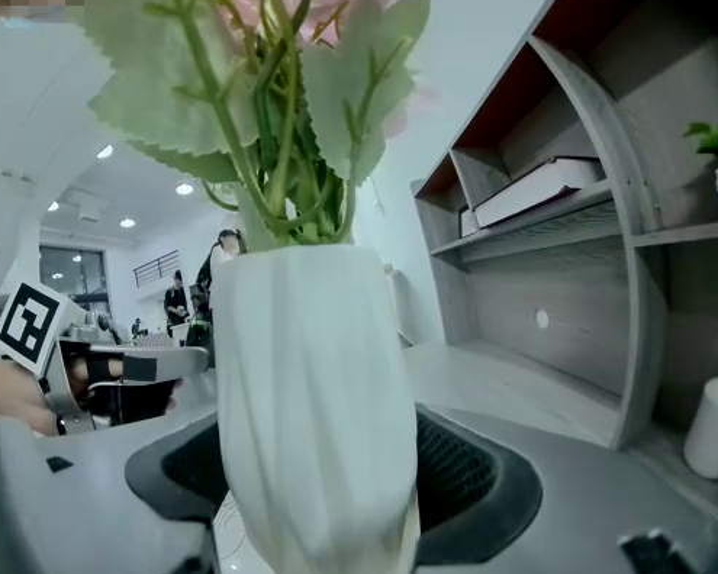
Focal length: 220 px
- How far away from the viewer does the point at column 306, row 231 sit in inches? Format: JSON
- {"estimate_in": 3.4}
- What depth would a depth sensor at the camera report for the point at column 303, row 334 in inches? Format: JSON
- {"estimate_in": 2.6}
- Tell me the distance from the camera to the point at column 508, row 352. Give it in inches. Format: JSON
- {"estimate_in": 22.7}
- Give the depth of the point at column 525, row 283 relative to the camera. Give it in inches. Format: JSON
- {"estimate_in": 19.7}
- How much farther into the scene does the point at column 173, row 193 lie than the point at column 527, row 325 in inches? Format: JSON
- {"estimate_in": 131.1}
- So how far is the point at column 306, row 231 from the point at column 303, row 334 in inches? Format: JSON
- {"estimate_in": 1.7}
